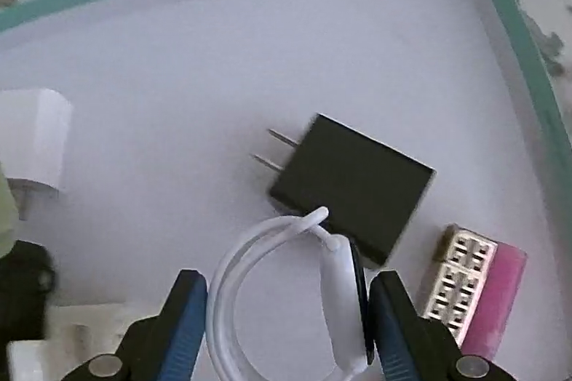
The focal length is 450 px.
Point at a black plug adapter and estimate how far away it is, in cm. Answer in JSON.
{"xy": [370, 188], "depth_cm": 16.0}
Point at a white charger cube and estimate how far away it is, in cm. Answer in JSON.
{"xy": [26, 122], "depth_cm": 17.2}
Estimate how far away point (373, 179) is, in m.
0.161
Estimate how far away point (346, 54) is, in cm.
20.6
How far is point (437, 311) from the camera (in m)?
0.161
